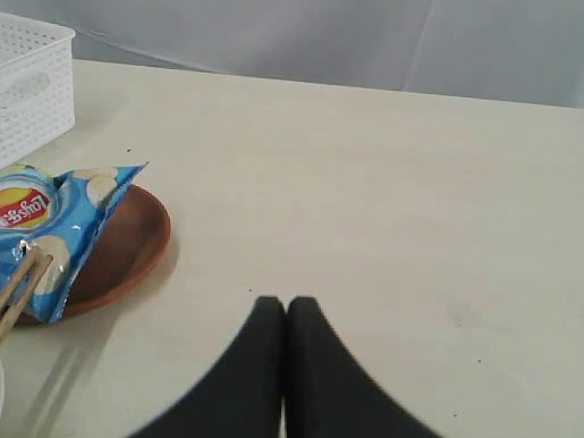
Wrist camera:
How much distance separates the camera from the point at x=310, y=218 (centimeters)? Digits only.
=> 45.3
How far does the camera sit from the point at x=83, y=301 (centimeters)? Digits only.
=> 35.0
Has the point at x=99, y=92 got more than 26 cm of space between it and the camera? (Y/N)
=> Y
From this vantage point, how far off is the point at x=338, y=361 (centimeters)? Digits only.
=> 9.0
What's nearer the camera in this picture, the point at x=372, y=326 or the point at x=301, y=209?
=> point at x=372, y=326
